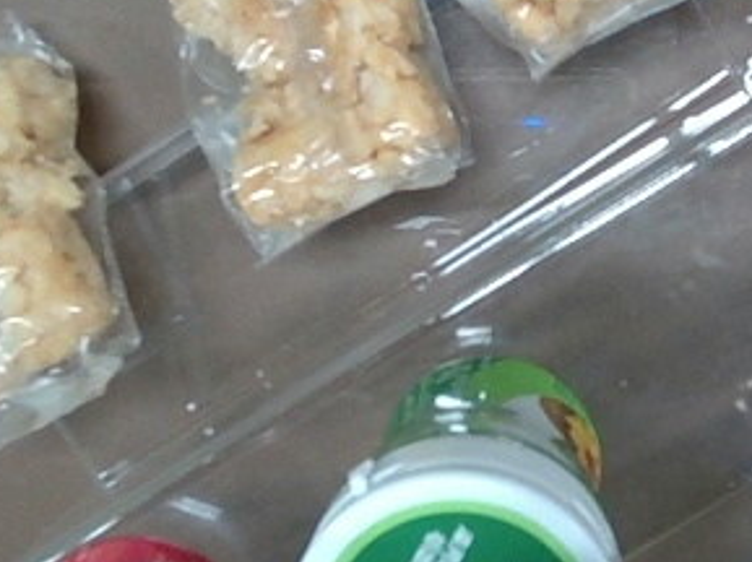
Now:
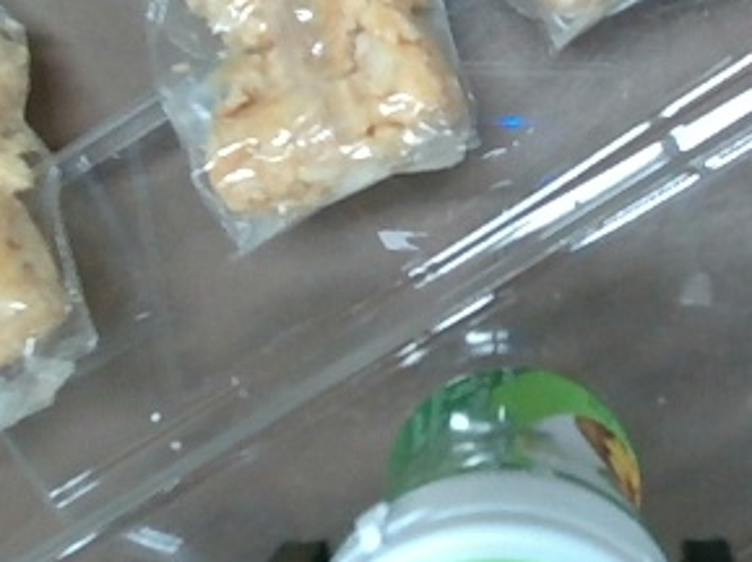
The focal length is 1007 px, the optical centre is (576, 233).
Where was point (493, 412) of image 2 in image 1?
[473, 394]
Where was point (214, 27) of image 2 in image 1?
[238, 65]
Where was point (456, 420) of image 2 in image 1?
[441, 399]
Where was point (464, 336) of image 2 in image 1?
[455, 331]
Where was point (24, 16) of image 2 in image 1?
[73, 55]
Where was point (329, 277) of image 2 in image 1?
[342, 281]
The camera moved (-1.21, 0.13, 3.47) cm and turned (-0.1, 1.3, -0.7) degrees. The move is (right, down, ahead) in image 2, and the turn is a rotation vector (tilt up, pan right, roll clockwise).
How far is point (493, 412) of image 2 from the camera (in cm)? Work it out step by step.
In image 1: (473, 394)
Lens distortion: small
Corrected for the turn = (473, 394) rotated by (0.1, -1.3, 0.7) degrees = (448, 391)
Parallax in x = 448 - 493 = -45 px
Pixels from centre = 448 - 576 = -128 px
Depth = (focal length · move right - pixels from centre · move ahead) / parallax = (1007 · (-1.21) - (-128) · 3.47) / (-45) = (-1218.47 - (-444.16)) / (-45) = -774.31 / (-45) = 17.2 cm
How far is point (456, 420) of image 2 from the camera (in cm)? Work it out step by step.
In image 1: (441, 399)
Lens distortion: small
Corrected for the turn = (441, 399) rotated by (0.1, -1.3, 0.7) degrees = (416, 396)
Parallax in x = 416 - 456 = -40 px
Pixels from centre = 416 - 576 = -160 px
Depth = (focal length · move right - pixels from centre · move ahead) / parallax = (1007 · (-1.21) - (-160) · 3.47) / (-40) = (-1218.47 - (-555.2)) / (-40) = -663.27 / (-40) = 16.6 cm
